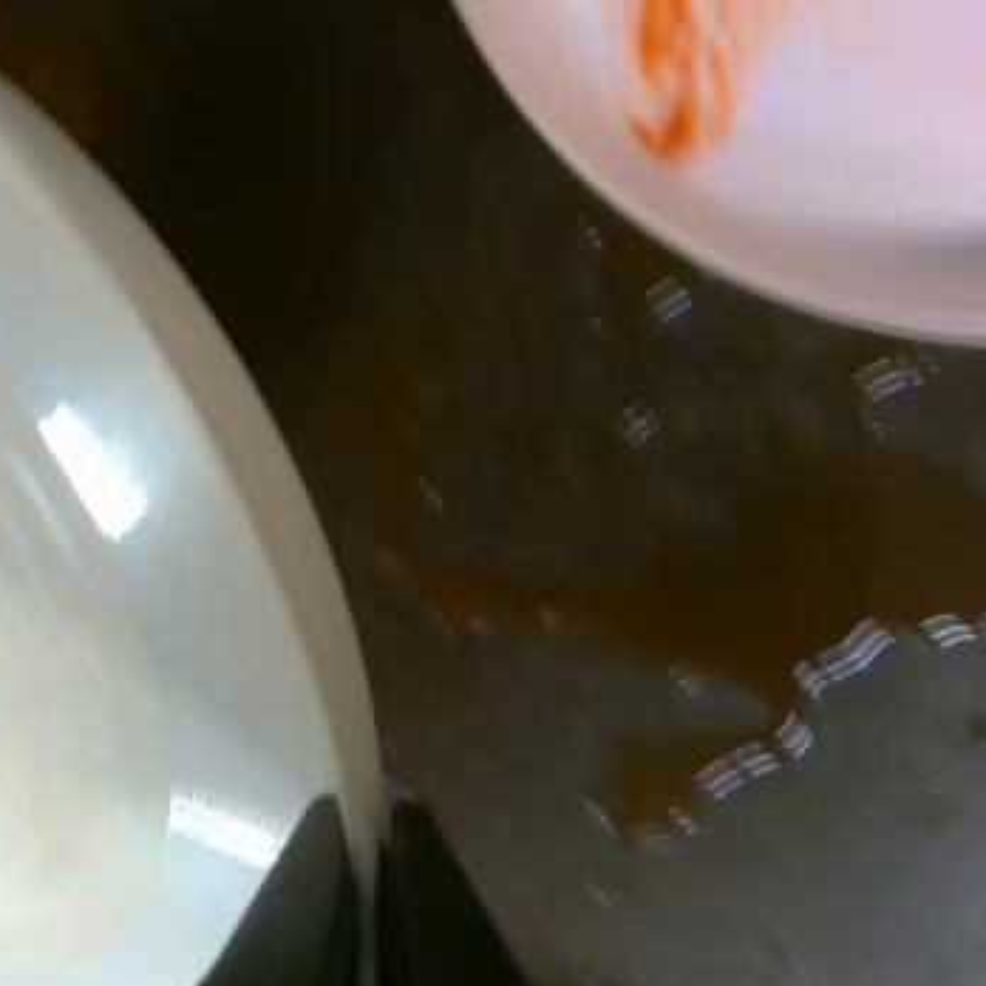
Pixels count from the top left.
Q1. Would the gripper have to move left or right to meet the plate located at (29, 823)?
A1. Left

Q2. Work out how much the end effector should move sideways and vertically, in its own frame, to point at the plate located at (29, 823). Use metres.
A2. 0.048 m to the left; 0.024 m down

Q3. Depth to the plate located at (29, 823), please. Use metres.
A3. 0.130 m

